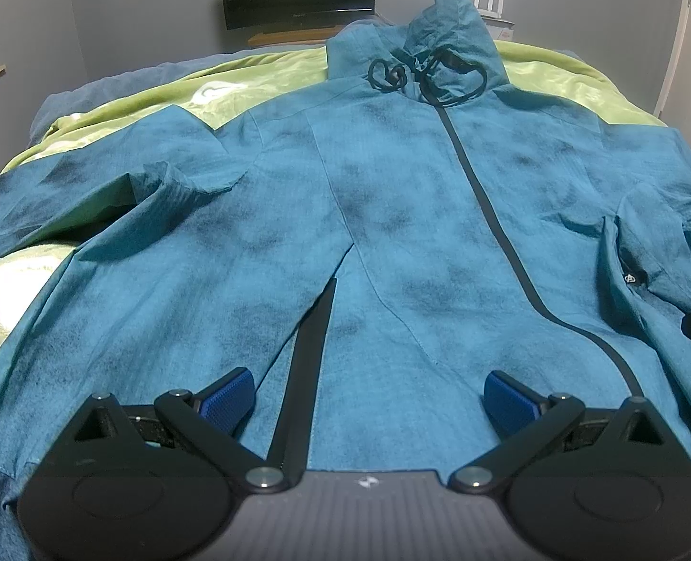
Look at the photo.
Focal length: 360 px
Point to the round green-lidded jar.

I can't answer that: there isn't a round green-lidded jar in the photo.

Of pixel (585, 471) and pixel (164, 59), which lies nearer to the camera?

pixel (585, 471)

